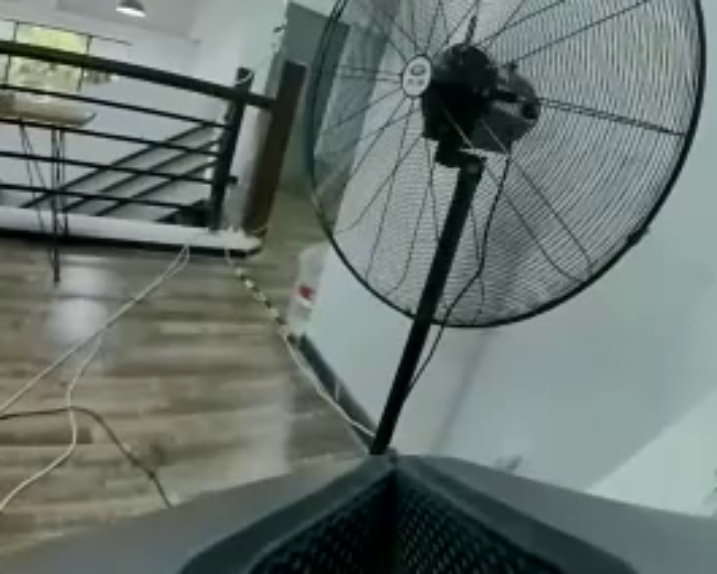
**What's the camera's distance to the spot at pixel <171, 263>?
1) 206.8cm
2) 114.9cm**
1) 206.8cm

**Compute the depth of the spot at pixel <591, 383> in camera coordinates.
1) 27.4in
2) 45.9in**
1) 27.4in

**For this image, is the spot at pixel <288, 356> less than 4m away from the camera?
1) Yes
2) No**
1) Yes

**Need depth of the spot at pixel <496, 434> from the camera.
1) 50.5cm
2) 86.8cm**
2) 86.8cm

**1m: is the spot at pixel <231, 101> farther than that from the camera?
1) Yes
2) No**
1) Yes

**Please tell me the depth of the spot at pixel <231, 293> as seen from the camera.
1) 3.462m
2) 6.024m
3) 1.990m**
3) 1.990m

